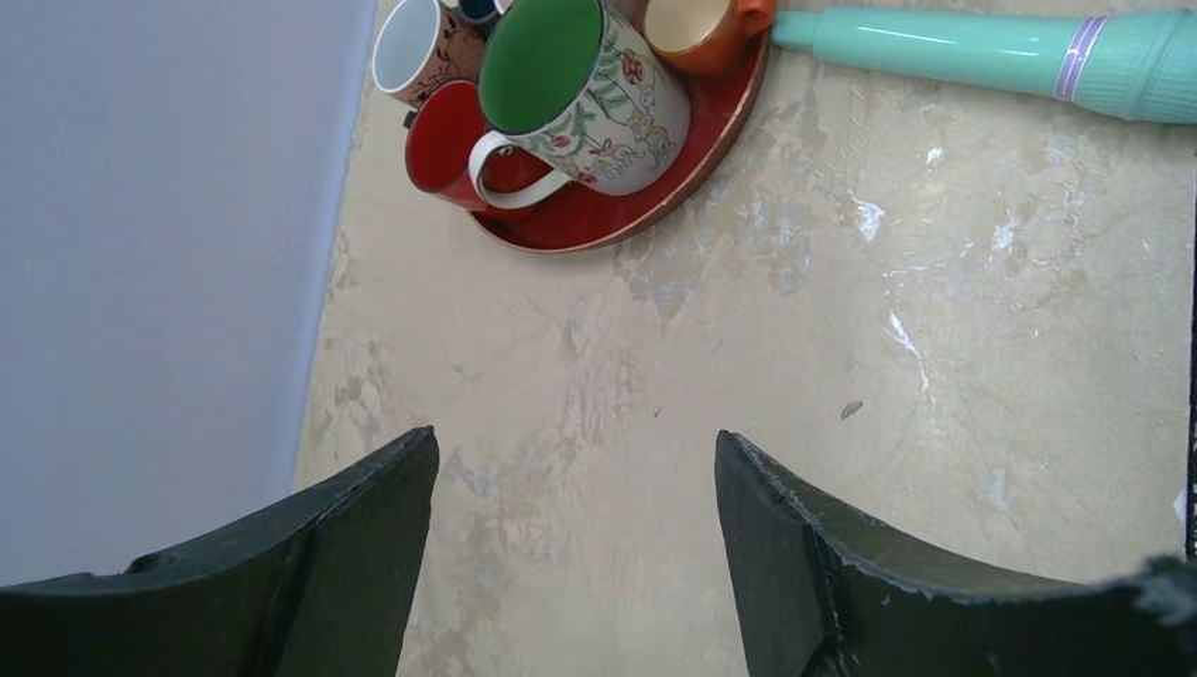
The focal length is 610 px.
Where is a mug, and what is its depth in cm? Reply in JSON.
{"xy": [583, 99], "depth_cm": 34.6}
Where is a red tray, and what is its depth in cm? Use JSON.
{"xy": [583, 219], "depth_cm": 46.7}
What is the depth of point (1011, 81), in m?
0.301
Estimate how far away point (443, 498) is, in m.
0.511
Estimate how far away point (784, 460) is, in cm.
35.9
